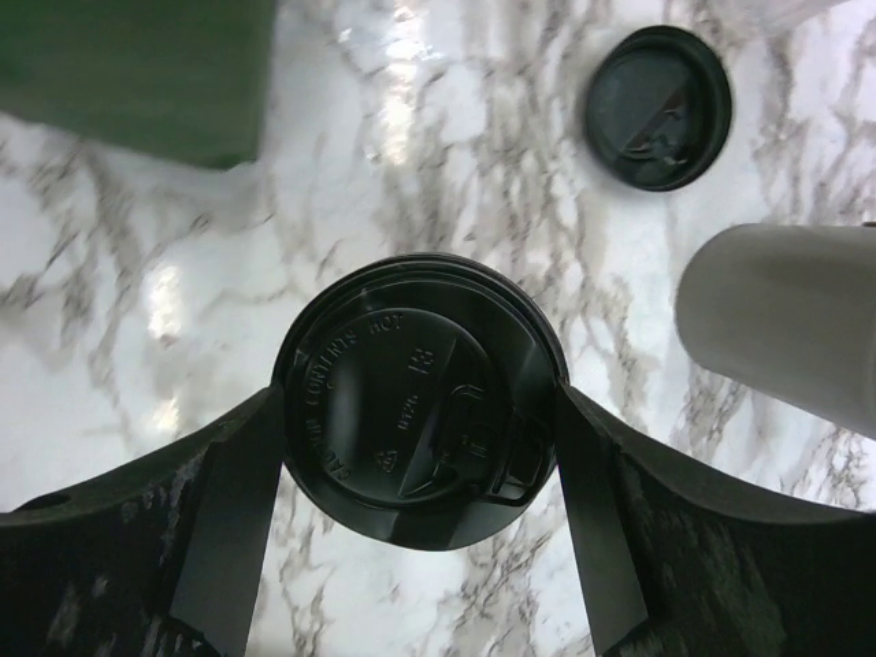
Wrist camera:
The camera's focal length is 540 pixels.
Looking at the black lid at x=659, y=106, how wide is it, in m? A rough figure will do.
0.09 m
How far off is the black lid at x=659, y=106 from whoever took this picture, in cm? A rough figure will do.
32 cm
